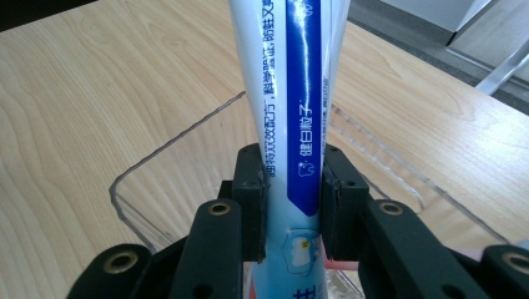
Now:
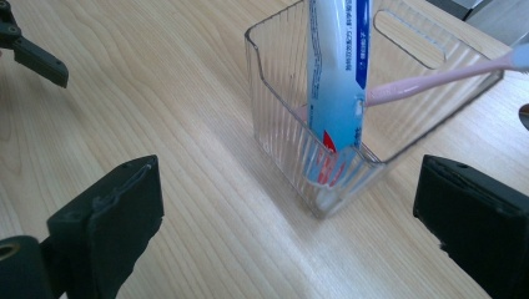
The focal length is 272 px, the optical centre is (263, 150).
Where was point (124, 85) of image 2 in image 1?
[29, 189]
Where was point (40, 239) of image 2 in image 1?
out of view
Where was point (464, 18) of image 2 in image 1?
[448, 42]
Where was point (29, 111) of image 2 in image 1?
out of view
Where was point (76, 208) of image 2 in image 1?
on the gripper
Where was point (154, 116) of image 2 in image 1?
[59, 236]
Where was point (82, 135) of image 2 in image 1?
out of view
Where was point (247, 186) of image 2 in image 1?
out of view
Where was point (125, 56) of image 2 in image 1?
[39, 147]
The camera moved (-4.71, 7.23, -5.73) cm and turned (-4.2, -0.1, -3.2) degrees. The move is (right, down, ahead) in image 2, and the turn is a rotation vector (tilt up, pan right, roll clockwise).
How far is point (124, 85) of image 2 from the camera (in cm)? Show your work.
In image 1: (29, 189)
Lens distortion: small
Corrected for the turn = (29, 189) rotated by (4.2, 0.1, 3.2) degrees = (30, 156)
Parallax in x = 30 - 124 = -94 px
Pixels from centre = 30 - 263 = -233 px
Depth = (focal length * move right - pixels from centre * move ahead) / parallax = (272 * (-4.71) - (-233) * (-5.73)) / (-94) = (-1281.12 - 1335.09) / (-94) = -2616.21 / (-94) = 27.8 cm
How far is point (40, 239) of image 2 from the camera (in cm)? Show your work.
In image 1: out of view, so can't triangulate
Depth by eye ≈ 19.7 cm
